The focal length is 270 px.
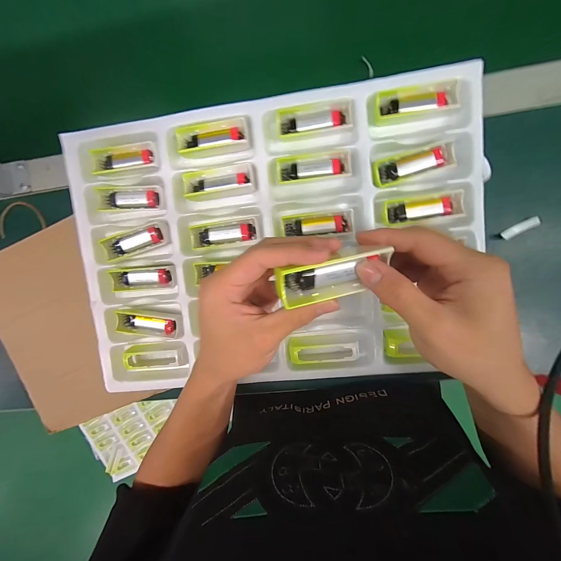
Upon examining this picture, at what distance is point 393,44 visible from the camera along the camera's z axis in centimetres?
80.6

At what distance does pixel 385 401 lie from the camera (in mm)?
292

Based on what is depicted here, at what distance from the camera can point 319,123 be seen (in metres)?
0.294

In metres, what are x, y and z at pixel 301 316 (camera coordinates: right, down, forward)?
(0.014, 0.025, 0.185)

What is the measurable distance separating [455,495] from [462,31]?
0.968 metres

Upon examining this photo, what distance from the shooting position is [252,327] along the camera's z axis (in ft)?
0.610

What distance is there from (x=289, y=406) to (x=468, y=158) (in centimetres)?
33.1

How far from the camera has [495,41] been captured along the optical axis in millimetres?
627

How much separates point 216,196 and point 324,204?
0.412 ft

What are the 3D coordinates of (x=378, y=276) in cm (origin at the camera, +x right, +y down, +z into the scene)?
(6.4, -0.2, 17.6)

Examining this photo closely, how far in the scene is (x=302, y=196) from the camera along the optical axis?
1.059 ft

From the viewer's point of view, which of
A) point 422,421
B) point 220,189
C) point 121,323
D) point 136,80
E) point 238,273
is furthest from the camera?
point 136,80

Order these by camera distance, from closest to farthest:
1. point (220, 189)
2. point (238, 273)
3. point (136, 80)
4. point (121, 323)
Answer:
point (238, 273) < point (220, 189) < point (121, 323) < point (136, 80)

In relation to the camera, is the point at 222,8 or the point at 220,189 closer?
the point at 220,189

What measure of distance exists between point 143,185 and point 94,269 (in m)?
0.123

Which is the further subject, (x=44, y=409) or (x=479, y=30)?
(x=479, y=30)

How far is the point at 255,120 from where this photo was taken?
11.71 inches

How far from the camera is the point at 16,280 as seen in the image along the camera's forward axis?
36.7cm

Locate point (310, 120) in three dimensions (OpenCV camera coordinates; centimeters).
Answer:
(3.3, -17.4, 29.5)

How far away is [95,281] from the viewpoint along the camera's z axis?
0.341m

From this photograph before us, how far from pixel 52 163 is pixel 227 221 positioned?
261 mm

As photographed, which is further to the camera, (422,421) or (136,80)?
(136,80)

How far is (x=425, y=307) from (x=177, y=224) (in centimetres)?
27.5
